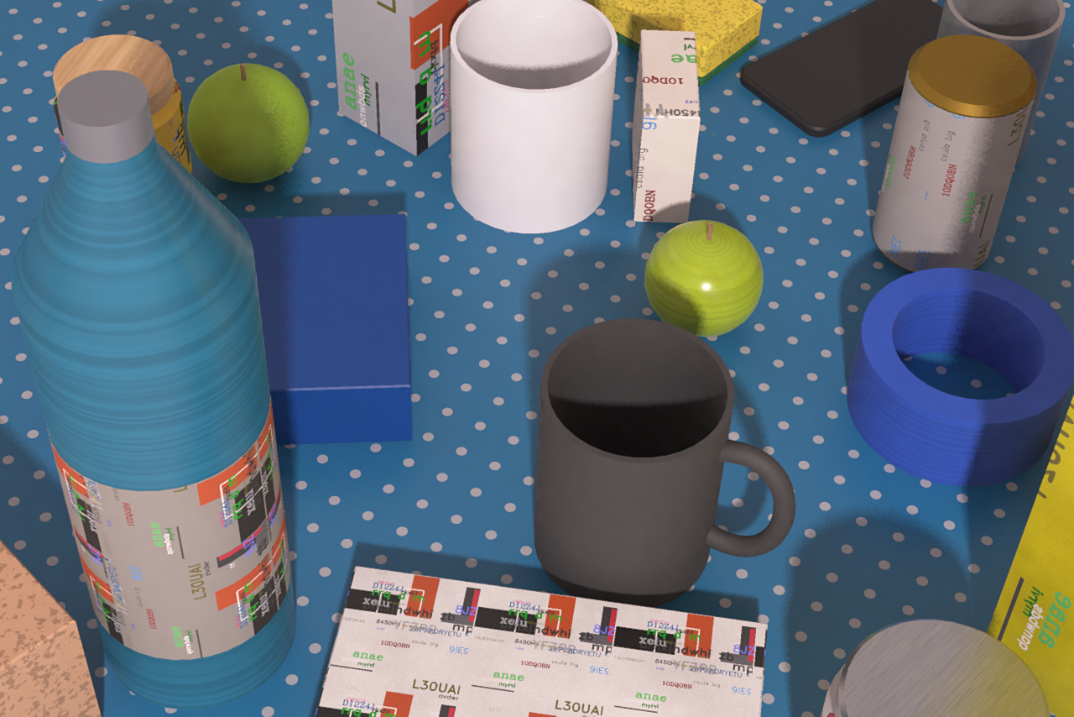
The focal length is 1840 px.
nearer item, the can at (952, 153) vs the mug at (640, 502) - The mug
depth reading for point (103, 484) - 70 cm
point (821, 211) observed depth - 105 cm
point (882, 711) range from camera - 71 cm
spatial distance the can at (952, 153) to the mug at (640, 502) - 28 cm
